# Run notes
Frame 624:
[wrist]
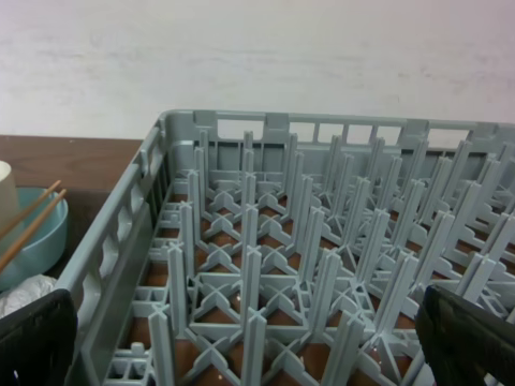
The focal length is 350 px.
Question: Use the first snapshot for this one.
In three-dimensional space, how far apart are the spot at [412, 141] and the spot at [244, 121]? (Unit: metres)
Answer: ~0.22 m

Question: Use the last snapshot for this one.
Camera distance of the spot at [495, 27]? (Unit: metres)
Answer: ~0.52 m

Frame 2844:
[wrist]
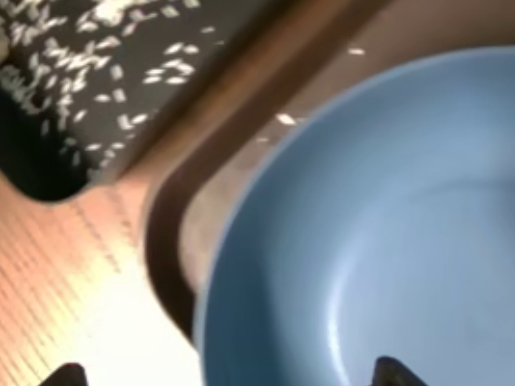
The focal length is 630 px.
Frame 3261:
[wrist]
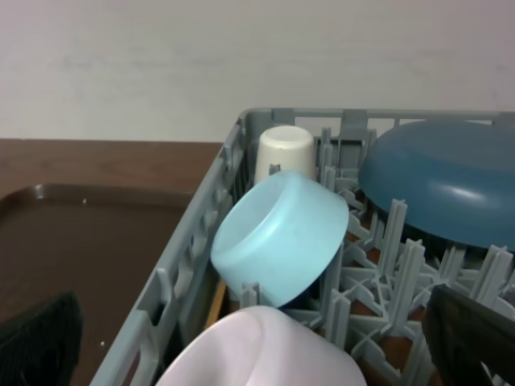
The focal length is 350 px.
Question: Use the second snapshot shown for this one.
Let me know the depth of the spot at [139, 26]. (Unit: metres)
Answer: ~0.28 m

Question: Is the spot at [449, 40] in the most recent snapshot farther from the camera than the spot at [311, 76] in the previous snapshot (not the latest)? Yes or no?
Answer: yes

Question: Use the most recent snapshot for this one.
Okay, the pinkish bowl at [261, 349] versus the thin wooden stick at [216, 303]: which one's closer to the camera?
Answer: the pinkish bowl

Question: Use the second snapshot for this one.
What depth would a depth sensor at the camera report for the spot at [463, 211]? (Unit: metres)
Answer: ~0.25 m

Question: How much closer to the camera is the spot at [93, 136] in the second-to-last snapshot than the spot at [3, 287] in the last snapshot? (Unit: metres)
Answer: 0.04 m

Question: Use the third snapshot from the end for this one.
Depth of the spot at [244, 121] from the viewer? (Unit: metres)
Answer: ~0.44 m

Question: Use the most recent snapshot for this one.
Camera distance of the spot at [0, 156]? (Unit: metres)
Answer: ~0.61 m

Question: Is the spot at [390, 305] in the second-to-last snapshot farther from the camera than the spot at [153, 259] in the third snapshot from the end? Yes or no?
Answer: no

